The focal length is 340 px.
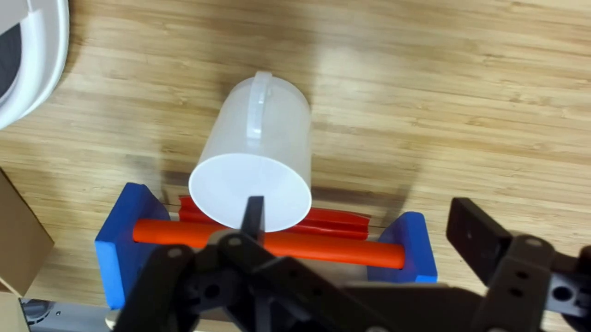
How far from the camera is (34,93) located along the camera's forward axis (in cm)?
22.9

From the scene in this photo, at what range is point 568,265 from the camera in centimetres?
11.2

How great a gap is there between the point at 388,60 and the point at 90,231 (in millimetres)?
397

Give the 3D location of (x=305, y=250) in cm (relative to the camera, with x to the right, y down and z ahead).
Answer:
(0.9, 6.7, 27.3)

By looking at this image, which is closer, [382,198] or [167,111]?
[167,111]

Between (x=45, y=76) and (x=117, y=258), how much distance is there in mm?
136

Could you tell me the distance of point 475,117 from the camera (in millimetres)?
258

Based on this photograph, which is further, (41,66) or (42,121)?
(42,121)

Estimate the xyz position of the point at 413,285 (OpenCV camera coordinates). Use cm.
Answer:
(3.4, 3.4, 9.7)

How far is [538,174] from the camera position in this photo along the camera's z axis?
0.958ft

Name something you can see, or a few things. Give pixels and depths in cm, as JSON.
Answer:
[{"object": "mug", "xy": [281, 129], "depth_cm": 20.3}, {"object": "blue-and-orange rack", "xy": [323, 249], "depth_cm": 27.4}]

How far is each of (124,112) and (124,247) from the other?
10.8 cm

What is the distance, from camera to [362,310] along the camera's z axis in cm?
7.5

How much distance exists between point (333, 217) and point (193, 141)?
0.154 meters

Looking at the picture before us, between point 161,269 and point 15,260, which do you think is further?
point 15,260

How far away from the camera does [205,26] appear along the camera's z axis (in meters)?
0.220

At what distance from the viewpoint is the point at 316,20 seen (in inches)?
8.41

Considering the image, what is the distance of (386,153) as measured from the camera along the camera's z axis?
11.40 inches
